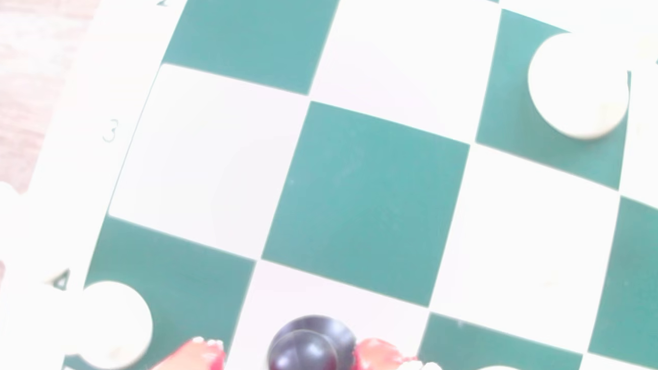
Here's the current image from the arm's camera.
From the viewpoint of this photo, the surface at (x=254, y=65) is 14.1 centimetres away.
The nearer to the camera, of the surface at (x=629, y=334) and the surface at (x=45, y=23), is the surface at (x=629, y=334).
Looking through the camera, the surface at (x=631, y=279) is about 12.6 centimetres away.
